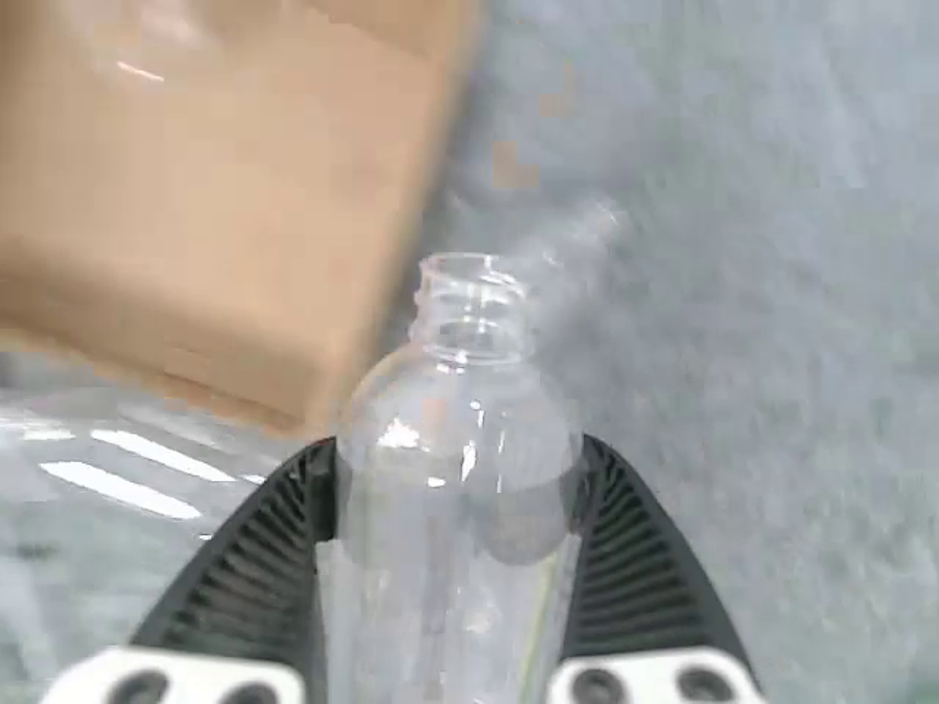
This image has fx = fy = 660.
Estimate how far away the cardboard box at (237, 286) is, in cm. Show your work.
True size ≈ 13.5 cm
Edges: (237, 62), (237, 415)
Apparent size = 415 − 62 = 353 px
Distance from the camera = focal length × true size / apparent size = 660 × 13.5 / 353 = 25.2 cm
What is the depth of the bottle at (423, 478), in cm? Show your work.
True size ≈ 4.3 cm
Edges: (338, 474), (577, 488)
Apparent size = √((577 − 338)² + (488 − 474)²) = 239 px
Distance from the camera = focal length × true size / apparent size = 660 × 4.3 / 239 = 11.9 cm
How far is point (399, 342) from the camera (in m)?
0.256
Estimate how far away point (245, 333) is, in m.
0.259
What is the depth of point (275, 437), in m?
0.250
